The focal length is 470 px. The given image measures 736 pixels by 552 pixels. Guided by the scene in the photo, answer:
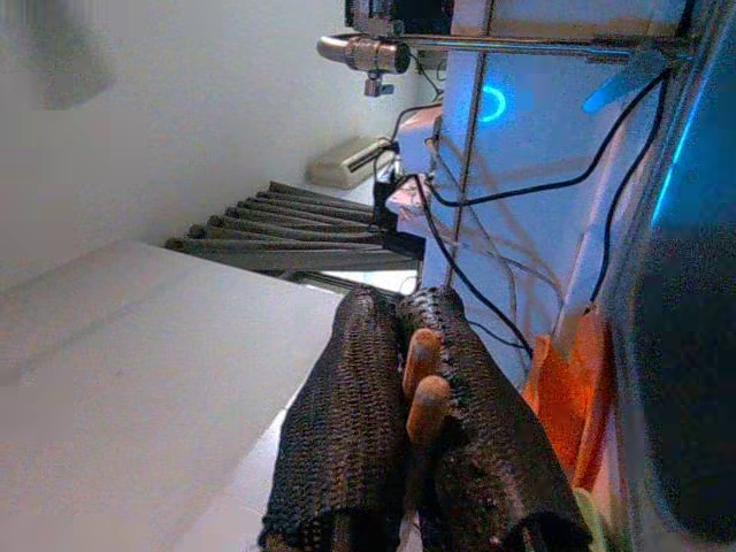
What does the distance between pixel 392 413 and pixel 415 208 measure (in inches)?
22.94

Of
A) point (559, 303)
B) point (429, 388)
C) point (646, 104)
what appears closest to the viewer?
point (429, 388)

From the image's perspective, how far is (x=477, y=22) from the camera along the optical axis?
1.581 feet

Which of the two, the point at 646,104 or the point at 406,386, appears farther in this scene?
the point at 646,104

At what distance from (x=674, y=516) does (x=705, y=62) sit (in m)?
0.35

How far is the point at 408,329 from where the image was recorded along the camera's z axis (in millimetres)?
81

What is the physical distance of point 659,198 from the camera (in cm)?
42.9

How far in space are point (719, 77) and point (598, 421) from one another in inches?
12.03

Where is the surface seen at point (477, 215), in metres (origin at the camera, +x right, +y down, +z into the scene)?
(0.140, -0.069, 0.599)

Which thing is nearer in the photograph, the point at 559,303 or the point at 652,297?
the point at 652,297

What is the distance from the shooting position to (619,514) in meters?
0.31

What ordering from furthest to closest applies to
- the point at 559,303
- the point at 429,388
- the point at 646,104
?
the point at 559,303
the point at 646,104
the point at 429,388

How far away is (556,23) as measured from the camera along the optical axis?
47.1 centimetres

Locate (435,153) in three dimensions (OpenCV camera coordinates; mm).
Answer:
(76, -135, 539)

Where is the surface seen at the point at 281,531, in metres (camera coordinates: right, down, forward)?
(-0.011, 0.032, 0.054)

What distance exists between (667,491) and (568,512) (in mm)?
292

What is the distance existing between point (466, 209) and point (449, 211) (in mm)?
22

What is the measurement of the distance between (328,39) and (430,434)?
372 millimetres

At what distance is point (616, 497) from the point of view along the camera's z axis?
32.8 centimetres

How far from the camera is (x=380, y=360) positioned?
7.0 centimetres

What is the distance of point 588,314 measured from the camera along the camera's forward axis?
20.54 inches

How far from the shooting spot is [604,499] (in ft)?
1.19
